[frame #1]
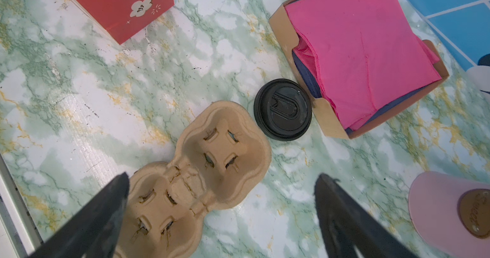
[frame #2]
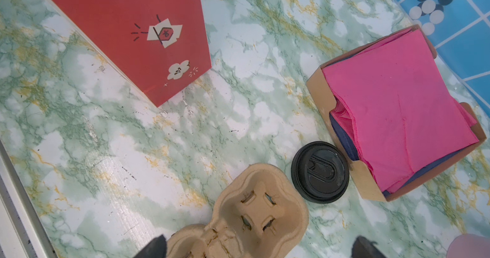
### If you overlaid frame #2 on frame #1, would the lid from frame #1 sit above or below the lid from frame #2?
above

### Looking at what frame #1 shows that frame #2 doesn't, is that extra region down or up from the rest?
down

